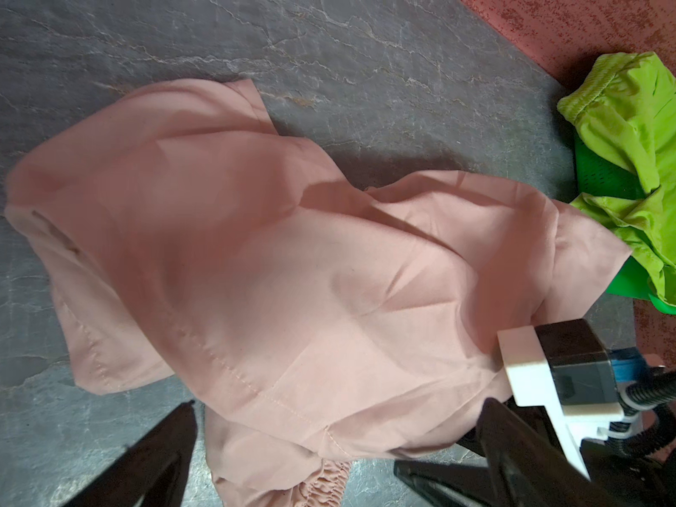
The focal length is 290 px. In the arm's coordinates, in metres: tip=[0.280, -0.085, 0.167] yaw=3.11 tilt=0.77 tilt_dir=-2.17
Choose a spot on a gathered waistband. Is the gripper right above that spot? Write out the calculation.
Gathered waistband: at (326, 481)
Going straight down, the gripper lands at: (273, 371)
Error right in the picture ≈ 0.065 m
Error up in the picture ≈ -0.096 m
Picture right, in the arm's axes = (cos(yaw), sin(yaw)) = (cos(3.11), sin(3.11)) = (-1.000, 0.032)
Picture up, in the arm's axes = (-sin(yaw), cos(yaw)) = (-0.032, -1.000)
Move = error right × picture right + error up × picture up = 0.065 × (-1.000, 0.032) + (-0.096) × (-0.032, -1.000) = (-0.062, 0.098) m
New position = tip + move = (0.280, -0.085) + (-0.062, 0.098) = (0.218, 0.013) m
Length of the move = √((-0.062)² + 0.098²) = 0.116 m
Lined up (within 0.02 m)? 0.116 ≥ 0.02, so no
